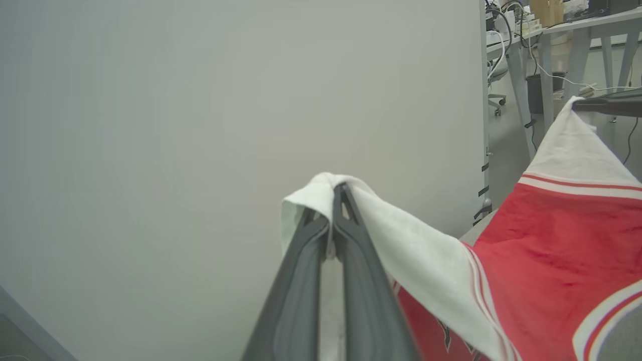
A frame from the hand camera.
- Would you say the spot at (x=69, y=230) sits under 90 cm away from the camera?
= yes
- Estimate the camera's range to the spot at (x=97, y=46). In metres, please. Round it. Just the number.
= 0.35
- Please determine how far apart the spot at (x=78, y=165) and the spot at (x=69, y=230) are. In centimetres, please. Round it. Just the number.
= 12
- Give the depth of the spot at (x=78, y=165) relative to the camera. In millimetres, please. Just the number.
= 382
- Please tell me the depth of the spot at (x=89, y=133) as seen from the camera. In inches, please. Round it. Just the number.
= 15
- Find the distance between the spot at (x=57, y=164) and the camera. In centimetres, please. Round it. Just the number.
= 37
